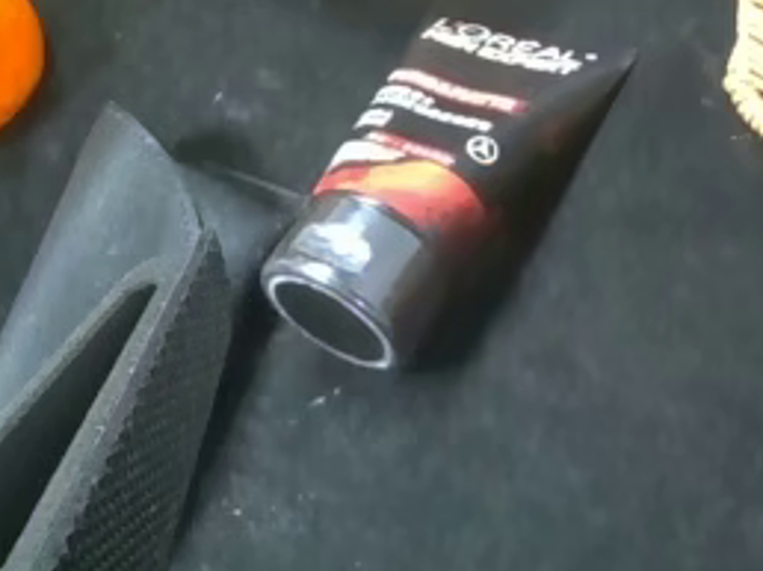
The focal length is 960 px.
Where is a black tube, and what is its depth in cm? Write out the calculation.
Position in the image: (424, 181)
Edge pixels: (358, 122), (533, 239)
Apparent size = sqrt((533 - 358)^2 + (239 - 122)^2) = 211 px
Physical size ≈ 6.3 cm
Depth = focal length * physical size / apparent size = 960 * 6.3 / 211 = 28.7 cm
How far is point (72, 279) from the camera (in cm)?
28.6
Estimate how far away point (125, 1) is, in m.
0.373
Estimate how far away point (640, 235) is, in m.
0.290
